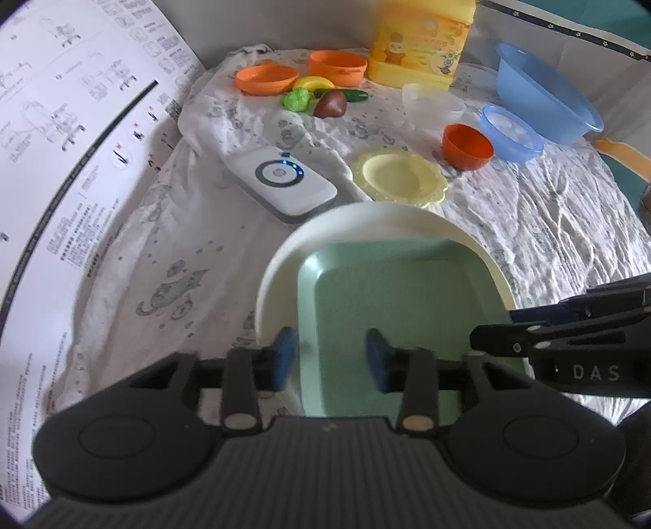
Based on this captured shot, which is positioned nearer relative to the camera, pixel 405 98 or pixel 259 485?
pixel 259 485

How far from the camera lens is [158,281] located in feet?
0.699

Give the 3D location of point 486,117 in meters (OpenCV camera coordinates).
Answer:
(0.210, -0.191, 0.330)

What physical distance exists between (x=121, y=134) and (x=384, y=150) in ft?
1.018

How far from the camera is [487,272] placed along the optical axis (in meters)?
0.189

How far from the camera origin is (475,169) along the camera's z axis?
1.006 ft

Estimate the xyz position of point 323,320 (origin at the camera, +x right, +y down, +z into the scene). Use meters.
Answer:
(-0.003, 0.034, 0.171)

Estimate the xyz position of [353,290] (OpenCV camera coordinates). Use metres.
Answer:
(0.016, 0.018, 0.186)

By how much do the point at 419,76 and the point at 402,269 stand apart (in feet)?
1.261

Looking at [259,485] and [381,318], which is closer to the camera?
[259,485]

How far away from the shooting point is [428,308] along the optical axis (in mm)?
181

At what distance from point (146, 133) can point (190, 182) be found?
0.137 meters

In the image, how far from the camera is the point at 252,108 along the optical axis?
1.140 feet

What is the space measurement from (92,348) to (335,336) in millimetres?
196

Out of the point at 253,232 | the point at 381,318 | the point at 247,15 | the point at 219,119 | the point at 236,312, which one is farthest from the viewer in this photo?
the point at 247,15

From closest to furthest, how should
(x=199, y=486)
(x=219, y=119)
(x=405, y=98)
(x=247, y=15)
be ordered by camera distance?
(x=199, y=486) < (x=219, y=119) < (x=405, y=98) < (x=247, y=15)

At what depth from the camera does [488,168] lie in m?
0.337

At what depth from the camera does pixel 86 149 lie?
0.747 ft

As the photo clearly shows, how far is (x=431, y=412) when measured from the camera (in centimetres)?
6.3

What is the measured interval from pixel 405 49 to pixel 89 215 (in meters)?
0.475

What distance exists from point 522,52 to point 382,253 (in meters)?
0.655

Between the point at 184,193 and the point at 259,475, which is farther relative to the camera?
the point at 184,193

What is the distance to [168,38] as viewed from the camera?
0.393 metres
